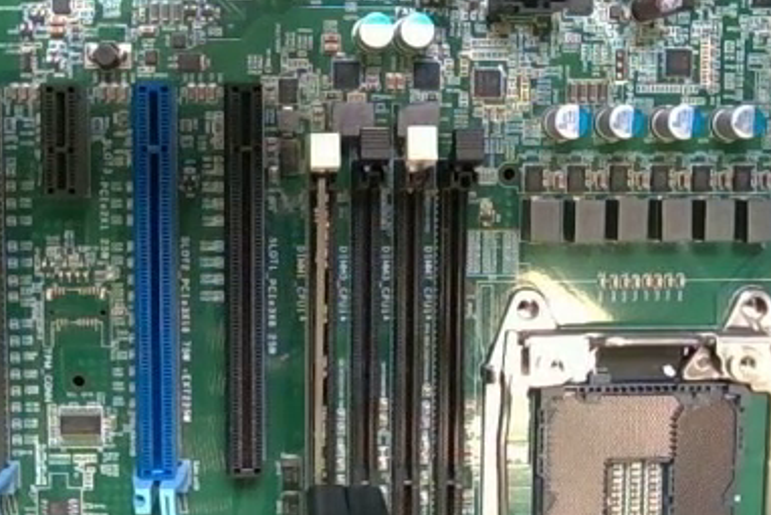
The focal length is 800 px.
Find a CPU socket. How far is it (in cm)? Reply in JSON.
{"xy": [642, 475], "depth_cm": 19.5}
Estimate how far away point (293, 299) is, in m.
0.190
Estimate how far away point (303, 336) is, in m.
0.191
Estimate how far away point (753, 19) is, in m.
0.191
